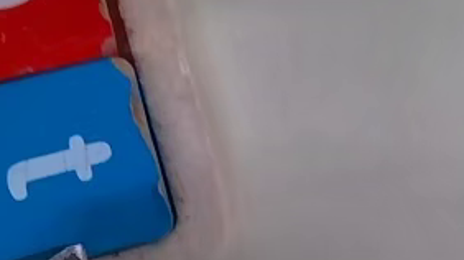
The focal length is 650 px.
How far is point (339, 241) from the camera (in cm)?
11.3
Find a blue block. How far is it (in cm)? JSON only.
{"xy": [53, 145], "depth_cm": 10.1}
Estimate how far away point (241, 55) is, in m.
0.113
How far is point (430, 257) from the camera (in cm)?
11.5
